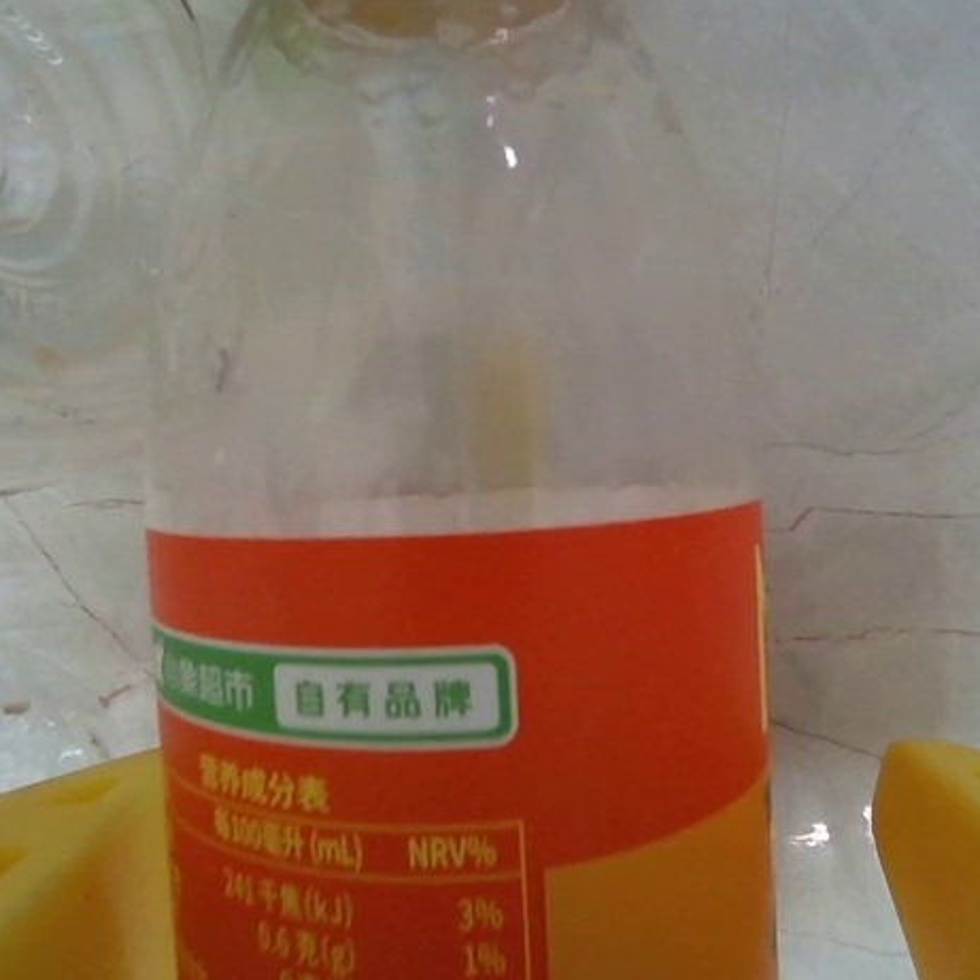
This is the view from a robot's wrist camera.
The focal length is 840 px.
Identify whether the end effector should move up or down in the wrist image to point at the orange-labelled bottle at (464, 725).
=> up
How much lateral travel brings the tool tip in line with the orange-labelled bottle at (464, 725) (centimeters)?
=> left by 0.6
